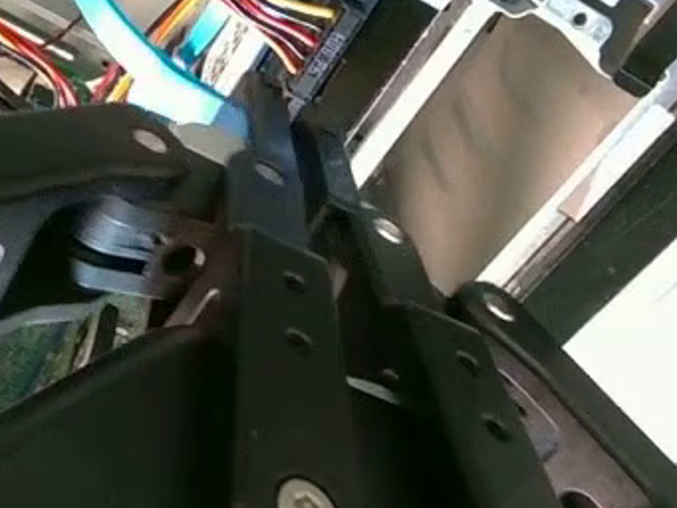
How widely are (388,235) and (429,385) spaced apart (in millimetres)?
43

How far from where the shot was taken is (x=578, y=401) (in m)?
0.111

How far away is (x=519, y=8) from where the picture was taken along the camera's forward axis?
0.176 meters

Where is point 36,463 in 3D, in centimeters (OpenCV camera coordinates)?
(-2.5, 1.8, 6.5)

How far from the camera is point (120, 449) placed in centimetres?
7.1

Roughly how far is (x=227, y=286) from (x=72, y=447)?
2.9 cm

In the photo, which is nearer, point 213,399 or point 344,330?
point 213,399

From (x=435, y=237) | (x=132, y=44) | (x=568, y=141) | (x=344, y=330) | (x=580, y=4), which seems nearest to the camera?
(x=344, y=330)

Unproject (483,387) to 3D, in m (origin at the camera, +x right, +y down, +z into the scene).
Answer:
(0.017, 0.015, 0.097)

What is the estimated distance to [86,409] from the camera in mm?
72

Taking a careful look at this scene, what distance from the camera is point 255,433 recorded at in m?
0.071

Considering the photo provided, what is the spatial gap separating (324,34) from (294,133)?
0.030 metres

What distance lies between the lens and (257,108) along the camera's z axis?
14.4 centimetres

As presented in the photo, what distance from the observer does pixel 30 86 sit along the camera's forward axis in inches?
11.26

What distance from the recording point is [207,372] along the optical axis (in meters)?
0.085

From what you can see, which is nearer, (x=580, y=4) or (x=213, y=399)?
(x=213, y=399)

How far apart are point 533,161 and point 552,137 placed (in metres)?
0.011

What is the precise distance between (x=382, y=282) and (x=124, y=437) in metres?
0.052

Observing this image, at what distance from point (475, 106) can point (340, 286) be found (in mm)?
195

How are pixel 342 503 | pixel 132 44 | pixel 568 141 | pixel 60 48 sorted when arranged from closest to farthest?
pixel 342 503, pixel 132 44, pixel 568 141, pixel 60 48

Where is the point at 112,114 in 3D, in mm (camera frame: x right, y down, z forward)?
(-33, -20, 110)

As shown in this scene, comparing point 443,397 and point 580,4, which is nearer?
point 443,397

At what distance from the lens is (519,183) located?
252 mm
